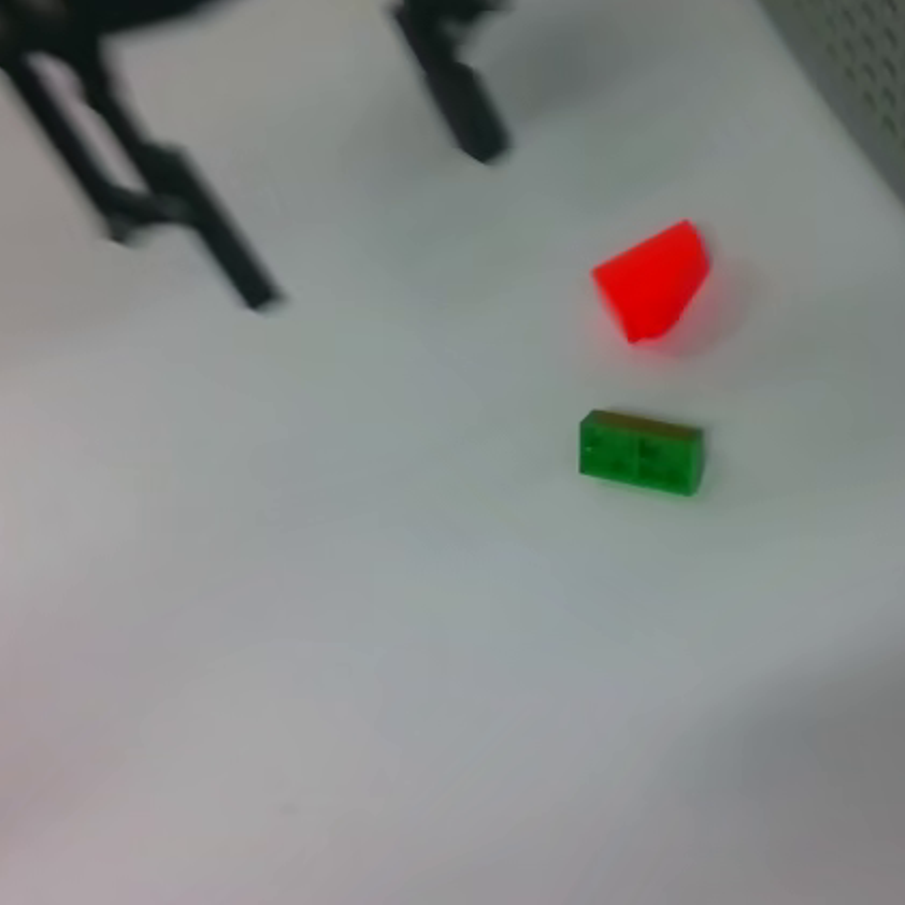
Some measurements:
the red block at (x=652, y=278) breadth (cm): 3.3
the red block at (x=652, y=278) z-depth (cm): 36.2
